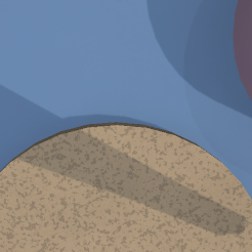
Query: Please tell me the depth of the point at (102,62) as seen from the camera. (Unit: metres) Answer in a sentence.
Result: The point at (102,62) appears at a camera distance of 0.103 metres.
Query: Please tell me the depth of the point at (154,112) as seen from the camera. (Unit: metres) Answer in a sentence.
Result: The point at (154,112) appears at a camera distance of 0.107 metres.
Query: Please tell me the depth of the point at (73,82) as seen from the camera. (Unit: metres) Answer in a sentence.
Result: The point at (73,82) appears at a camera distance of 0.103 metres.
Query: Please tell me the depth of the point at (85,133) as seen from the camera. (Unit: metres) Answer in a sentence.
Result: The point at (85,133) appears at a camera distance of 0.102 metres.
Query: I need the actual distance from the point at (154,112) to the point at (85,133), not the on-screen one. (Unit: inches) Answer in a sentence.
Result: The straight-line distance between the point at (154,112) and the point at (85,133) is 0.8 inches.
